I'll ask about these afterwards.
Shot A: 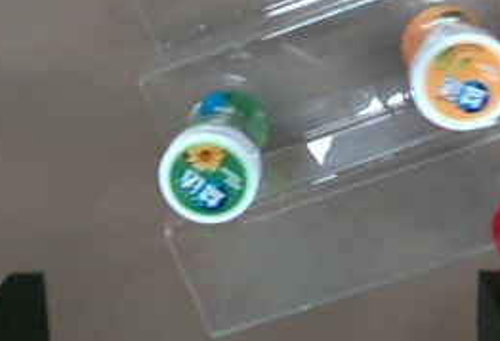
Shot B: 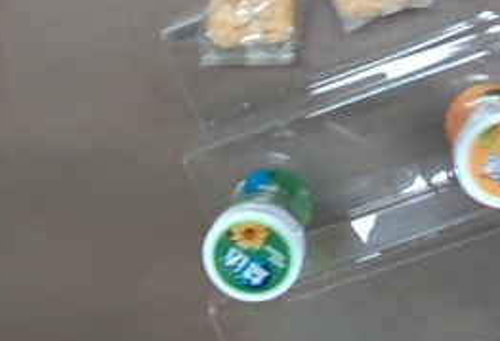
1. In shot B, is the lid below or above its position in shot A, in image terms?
below
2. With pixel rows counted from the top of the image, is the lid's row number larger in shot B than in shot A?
yes
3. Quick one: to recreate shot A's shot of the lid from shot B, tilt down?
yes
